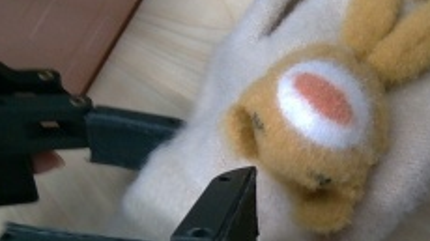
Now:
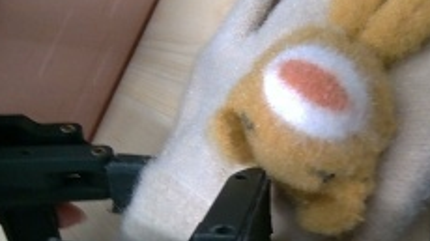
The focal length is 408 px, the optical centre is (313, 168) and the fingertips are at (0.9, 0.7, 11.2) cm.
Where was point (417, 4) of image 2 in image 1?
[421, 38]
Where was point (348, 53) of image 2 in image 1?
[357, 74]
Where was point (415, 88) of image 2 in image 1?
[410, 112]
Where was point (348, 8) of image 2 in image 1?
[359, 31]
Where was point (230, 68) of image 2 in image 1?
[243, 68]
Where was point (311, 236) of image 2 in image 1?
[302, 231]
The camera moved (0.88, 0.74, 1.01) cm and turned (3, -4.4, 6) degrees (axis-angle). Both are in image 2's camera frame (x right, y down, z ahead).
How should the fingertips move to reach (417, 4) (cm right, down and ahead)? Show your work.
Same point in image 1: (421, 38)
Lens distortion: small
Without the rotation = (421, 38) rotated by (-3, 4.4, -6) degrees = (440, 46)
Disparity in y = 46 - 4 = 42 px
Pixels from centre = 46 - 168 = -122 px
Depth = (focal length * move down - pixels from centre * move ahead) / disparity = (408 * 0.74 - (-122) * 1.01) / 42 = (301.92 - (-123.22)) / 42 = 425.14 / 42 = 10.1 cm
Right of the camera = (x - centre x) * depth / focal length = (417 - 313) * 10.1 / 408 = 2.6 cm
Down from the camera = (y - centre y) * depth / focal length = (4 - 168) * 10.1 / 408 = -4.1 cm
From the fingertips = (right, down, depth) - fingertips = (2.6, -4.1, 10.1) - (0.9, 0.7, 11.2) = (1.7, -4.8, -1.1) cm
Is that point where the fingertips would close? no
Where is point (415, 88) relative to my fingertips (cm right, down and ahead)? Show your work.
Same point in image 1: (410, 112)
Lens distortion: small
Without the rotation = (410, 112) rotated by (-3, 4.4, -6) degrees = (438, 121)
Disparity in y = 121 - 88 = 33 px
Pixels from centre = 121 - 168 = -47 px
Depth = (focal length * move down - pixels from centre * move ahead) / disparity = (408 * 0.74 - (-47) * 1.01) / 33 = (301.92 - (-47.47)) / 33 = 349.39 / 33 = 10.6 cm
Right of the camera = (x - centre x) * depth / focal length = (415 - 313) * 10.6 / 408 = 2.6 cm
Down from the camera = (y - centre y) * depth / focal length = (88 - 168) * 10.6 / 408 = -2.1 cm
From the fingertips = (right, down, depth) - fingertips = (2.6, -2.1, 10.6) - (0.9, 0.7, 11.2) = (1.7, -2.8, -0.6) cm
Is that point where the fingertips would close? no
